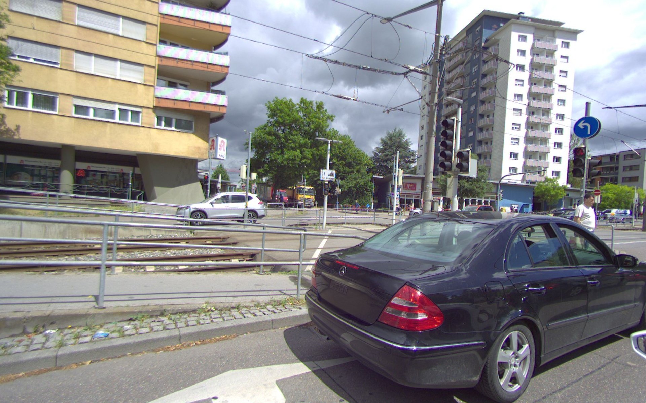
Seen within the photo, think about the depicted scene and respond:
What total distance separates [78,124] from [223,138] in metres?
8.88

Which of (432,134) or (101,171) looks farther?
(101,171)

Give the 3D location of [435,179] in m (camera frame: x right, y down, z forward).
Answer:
(19.87, -4.30, 59.87)

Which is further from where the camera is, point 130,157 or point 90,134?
point 130,157

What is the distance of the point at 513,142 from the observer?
6519 cm

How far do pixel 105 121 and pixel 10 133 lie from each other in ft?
16.1

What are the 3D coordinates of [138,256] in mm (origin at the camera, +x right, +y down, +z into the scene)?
(-4333, 1164, 7692)

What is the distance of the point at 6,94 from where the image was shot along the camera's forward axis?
65.9ft

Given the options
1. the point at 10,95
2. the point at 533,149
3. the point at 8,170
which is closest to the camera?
the point at 10,95

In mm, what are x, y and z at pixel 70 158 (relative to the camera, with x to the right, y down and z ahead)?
(-16763, -2900, 21796)

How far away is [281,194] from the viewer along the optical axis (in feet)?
124

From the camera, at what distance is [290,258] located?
7.91 m

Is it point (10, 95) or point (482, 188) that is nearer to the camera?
point (10, 95)

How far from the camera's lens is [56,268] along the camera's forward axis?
6.87 m

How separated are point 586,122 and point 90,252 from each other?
543 inches

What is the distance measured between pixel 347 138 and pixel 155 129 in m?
45.8

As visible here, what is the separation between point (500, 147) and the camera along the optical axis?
64.9m

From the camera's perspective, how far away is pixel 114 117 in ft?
72.4

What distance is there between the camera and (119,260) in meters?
7.47

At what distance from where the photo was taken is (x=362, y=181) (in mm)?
60379

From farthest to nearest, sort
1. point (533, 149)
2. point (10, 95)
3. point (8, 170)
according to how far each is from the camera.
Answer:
point (533, 149)
point (8, 170)
point (10, 95)

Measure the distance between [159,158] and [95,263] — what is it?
19.1 metres

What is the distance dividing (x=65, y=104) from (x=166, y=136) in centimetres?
589
